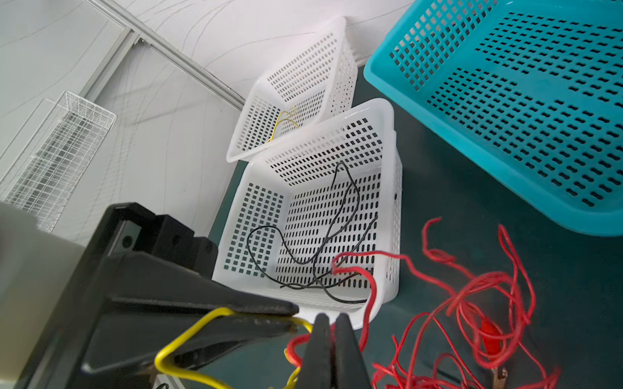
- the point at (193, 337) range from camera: 0.12 m
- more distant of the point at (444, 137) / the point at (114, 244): the point at (444, 137)
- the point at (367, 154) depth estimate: 0.42 m
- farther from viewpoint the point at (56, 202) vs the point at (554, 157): the point at (56, 202)
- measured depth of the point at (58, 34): 0.59 m
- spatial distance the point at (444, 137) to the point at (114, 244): 0.27 m
